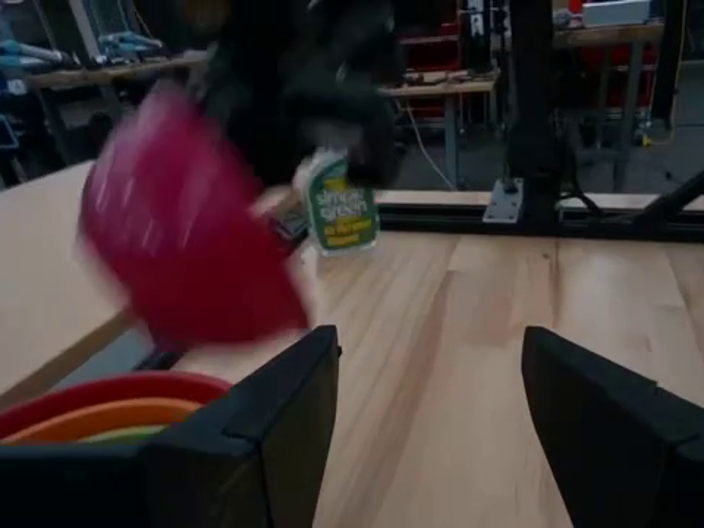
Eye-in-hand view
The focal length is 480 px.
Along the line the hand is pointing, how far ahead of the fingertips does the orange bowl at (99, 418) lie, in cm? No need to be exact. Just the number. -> 17
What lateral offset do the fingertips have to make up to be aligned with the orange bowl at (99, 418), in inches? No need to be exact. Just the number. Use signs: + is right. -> -8
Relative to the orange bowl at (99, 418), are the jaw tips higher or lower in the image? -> higher
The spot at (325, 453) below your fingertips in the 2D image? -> yes
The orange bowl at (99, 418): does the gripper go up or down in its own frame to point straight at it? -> down
